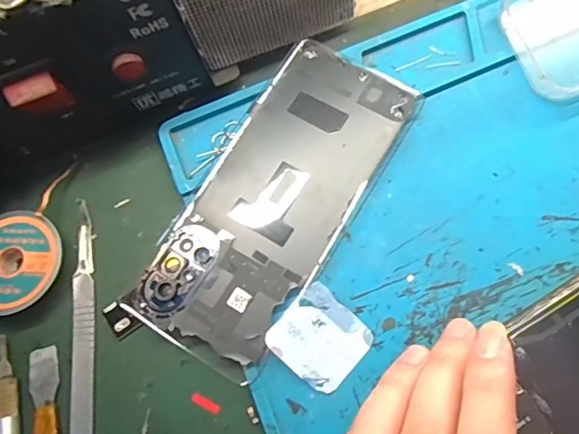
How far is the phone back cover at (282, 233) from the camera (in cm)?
22.6
